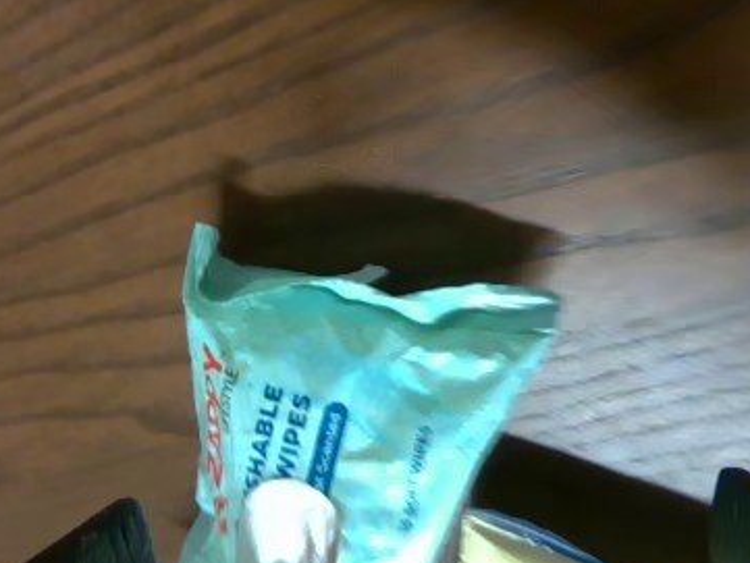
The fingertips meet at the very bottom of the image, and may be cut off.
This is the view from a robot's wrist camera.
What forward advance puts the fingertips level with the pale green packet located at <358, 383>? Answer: The pale green packet located at <358, 383>: 3.6cm.
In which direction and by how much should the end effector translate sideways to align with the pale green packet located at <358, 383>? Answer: For the pale green packet located at <358, 383>: 1.0cm to the left.
